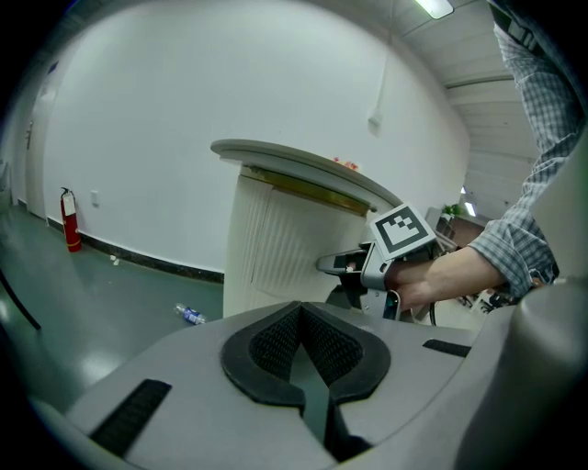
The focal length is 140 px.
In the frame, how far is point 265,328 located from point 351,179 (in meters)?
0.175

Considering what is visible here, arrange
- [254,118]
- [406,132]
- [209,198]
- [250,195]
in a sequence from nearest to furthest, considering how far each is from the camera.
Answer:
1. [250,195]
2. [254,118]
3. [209,198]
4. [406,132]

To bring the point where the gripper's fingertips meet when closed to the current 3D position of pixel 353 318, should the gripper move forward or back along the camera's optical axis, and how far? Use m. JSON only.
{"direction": "back", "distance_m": 0.035}

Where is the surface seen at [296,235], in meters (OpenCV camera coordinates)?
(-0.001, 0.003, 0.255)

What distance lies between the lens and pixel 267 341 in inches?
2.54

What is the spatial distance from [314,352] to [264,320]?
0.139ft

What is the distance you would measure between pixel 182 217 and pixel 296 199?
29.52 inches

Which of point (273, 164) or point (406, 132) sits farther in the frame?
point (406, 132)

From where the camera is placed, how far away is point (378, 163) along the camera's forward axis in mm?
774

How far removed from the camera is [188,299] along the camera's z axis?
633mm

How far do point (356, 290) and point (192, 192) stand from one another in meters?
0.815

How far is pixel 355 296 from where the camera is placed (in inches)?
8.25

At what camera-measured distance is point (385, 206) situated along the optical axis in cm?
20.9

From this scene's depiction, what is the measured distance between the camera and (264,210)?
250 mm

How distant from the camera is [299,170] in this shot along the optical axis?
165mm

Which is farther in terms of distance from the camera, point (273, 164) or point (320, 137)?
point (320, 137)

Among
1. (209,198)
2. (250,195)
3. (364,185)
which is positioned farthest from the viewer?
(209,198)

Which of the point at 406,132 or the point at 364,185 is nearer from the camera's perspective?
the point at 364,185

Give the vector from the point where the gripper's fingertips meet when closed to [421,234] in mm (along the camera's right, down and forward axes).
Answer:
(124, -53, 8)

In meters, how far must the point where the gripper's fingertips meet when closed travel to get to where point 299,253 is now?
0.159

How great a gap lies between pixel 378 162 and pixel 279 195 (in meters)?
0.880

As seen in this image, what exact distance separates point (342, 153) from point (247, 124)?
1.731ft

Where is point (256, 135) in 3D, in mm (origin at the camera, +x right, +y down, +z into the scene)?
(-196, -483, 580)

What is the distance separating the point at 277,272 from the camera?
28.4 centimetres

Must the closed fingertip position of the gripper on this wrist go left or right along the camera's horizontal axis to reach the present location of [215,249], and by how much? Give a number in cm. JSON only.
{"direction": "left", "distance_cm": 49.1}

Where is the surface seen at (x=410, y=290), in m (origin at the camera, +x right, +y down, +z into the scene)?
(0.131, 0.065, 0.127)

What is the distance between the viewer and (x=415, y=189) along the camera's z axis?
3.040 feet
